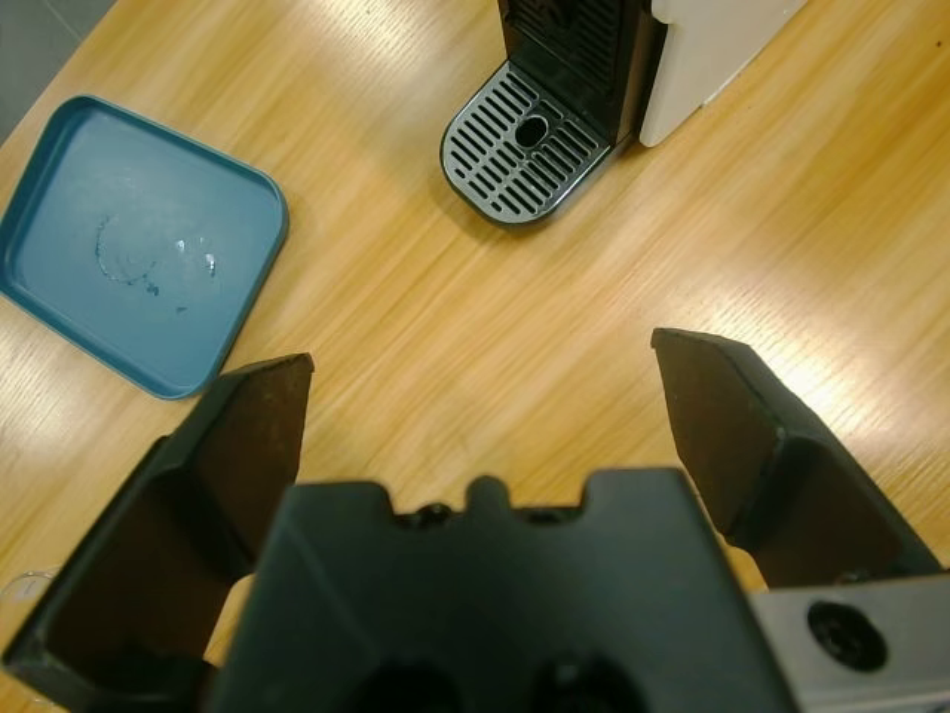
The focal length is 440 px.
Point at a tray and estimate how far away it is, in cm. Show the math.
Location: (141, 245)
Edges: (84, 350), (186, 139)
Apparent span = √((186 − 84)² + (350 − 139)²) = 234 px
Actual span ≈ 17.1 cm
Depth = focal length × actual span ÷ apparent span = 440 × 17.1 ÷ 234 = 32.2 cm
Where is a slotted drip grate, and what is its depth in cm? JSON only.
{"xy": [523, 149], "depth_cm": 25.3}
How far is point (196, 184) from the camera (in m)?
0.315
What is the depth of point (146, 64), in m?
0.332
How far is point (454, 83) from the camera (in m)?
0.289
